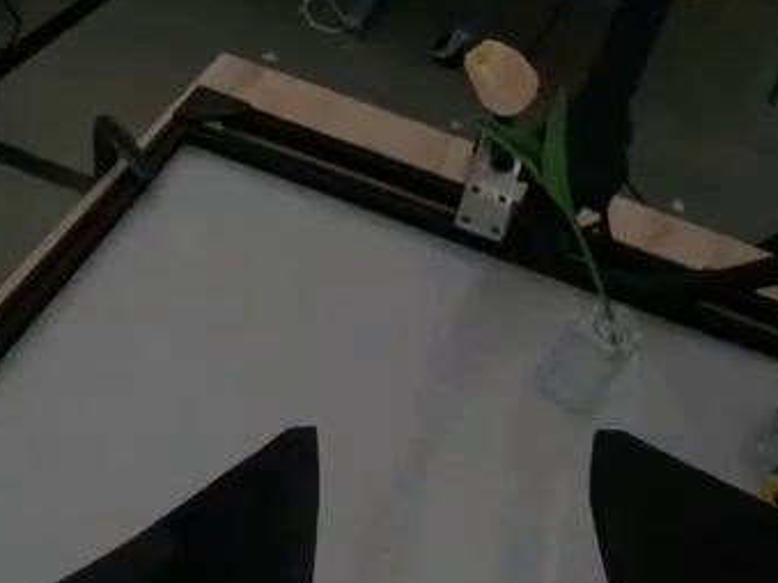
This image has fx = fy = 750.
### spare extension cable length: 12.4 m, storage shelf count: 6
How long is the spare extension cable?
The spare extension cable is 12.4 m long.

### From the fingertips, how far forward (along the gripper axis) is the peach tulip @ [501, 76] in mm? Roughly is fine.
328

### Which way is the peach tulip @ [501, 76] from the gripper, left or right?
right

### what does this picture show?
A robot gripper's view of a white tabletop with a peach flower in a small clear container, in dim light.

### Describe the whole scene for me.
A dim view looks down on a white work surface with a dark frame and a light wood edge. A single peach flower with green leaves stands in a small clear container near the far edge, close to a metal bracket. Two dark gripper fingers come in from the bottom, and part of something yellow shows at the right edge.

